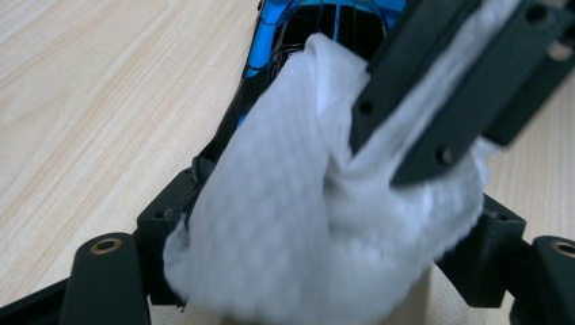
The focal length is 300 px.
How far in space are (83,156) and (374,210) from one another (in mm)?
118

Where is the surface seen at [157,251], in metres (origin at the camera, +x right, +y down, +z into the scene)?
(-0.028, 0.019, 0.063)

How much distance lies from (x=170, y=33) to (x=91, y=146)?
7.2 centimetres

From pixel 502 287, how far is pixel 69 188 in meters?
0.140

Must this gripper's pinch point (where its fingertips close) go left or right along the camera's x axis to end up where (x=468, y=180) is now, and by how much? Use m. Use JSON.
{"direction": "right", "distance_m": 0.025}

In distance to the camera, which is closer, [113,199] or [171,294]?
[171,294]

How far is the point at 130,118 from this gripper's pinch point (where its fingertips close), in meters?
0.083

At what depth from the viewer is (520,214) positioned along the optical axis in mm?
107

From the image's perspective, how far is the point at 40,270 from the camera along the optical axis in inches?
3.86

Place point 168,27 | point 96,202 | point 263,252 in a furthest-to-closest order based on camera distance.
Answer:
1. point 168,27
2. point 96,202
3. point 263,252

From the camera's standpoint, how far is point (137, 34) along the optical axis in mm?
152

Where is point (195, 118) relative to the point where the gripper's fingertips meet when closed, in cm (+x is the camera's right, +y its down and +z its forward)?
(-4.9, -2.7, 1.3)

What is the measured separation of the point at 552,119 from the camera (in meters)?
0.126

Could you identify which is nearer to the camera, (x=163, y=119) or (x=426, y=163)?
(x=426, y=163)

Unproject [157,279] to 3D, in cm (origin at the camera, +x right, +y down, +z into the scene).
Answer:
(-2.8, 2.6, 6.4)

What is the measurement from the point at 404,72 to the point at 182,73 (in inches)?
4.52

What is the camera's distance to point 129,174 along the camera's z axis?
0.115 meters

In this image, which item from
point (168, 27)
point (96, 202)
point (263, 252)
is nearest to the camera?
point (263, 252)

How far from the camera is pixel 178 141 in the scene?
0.122 m

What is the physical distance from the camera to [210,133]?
0.123 metres

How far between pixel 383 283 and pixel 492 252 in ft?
0.090

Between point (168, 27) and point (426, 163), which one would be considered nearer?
point (426, 163)

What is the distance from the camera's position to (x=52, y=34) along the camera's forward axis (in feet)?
0.499

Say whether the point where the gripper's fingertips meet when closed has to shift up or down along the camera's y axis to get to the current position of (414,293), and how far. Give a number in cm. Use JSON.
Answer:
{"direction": "down", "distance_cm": 3.5}

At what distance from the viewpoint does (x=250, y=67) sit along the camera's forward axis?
0.094 metres

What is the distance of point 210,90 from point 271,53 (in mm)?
49

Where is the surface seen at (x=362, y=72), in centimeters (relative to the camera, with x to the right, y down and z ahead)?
(1.7, -2.1, 6.7)
